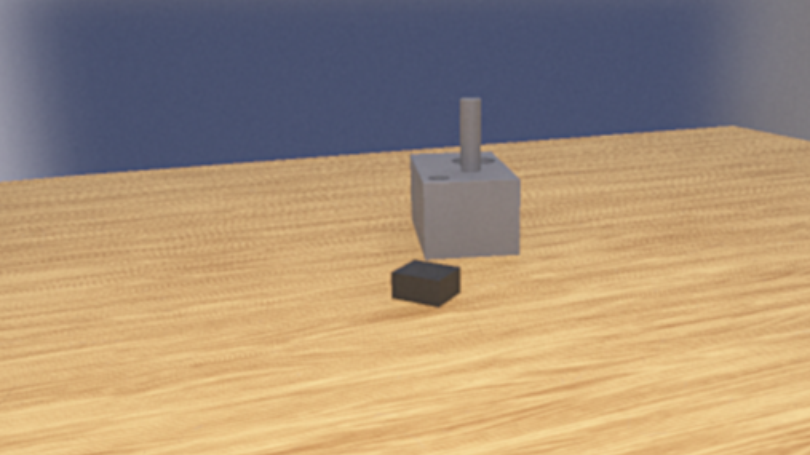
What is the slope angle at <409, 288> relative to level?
90°

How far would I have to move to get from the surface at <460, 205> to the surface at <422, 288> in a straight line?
0.108 metres

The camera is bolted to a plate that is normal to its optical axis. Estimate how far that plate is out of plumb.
16°

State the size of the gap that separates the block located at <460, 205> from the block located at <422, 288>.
0.057 metres

